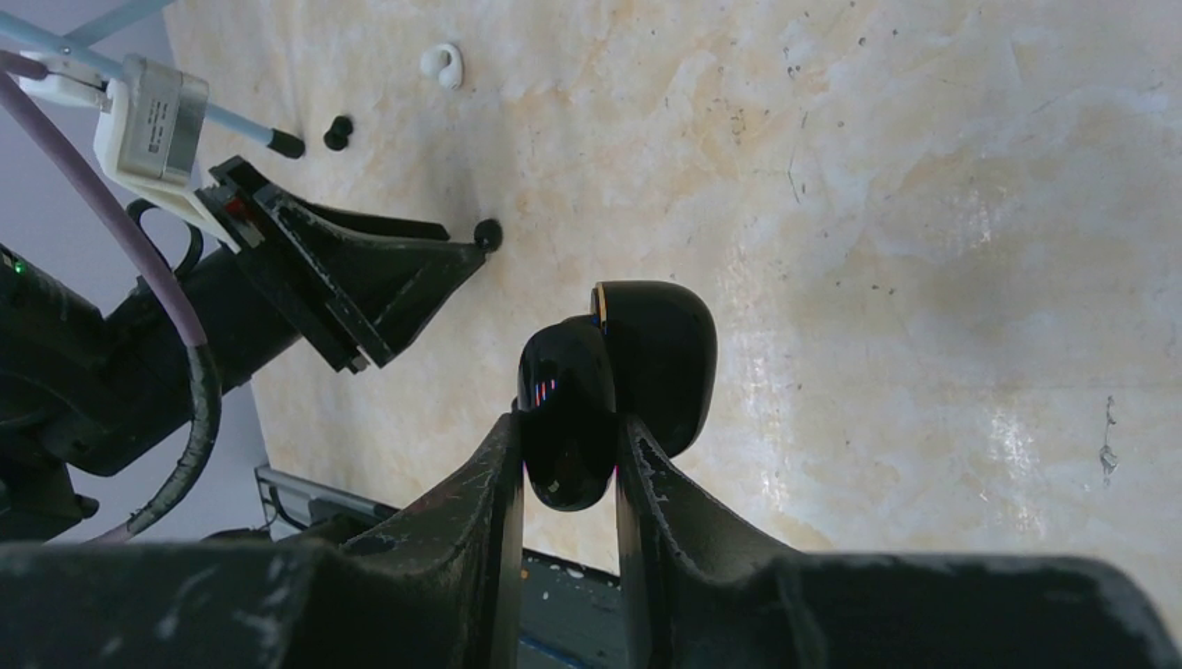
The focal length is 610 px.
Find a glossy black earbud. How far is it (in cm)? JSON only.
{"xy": [563, 372], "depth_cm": 12.6}
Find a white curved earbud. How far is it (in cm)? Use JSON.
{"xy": [441, 63], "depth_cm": 34.0}
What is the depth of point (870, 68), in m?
0.194
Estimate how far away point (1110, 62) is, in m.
0.154
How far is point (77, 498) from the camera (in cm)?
26.9
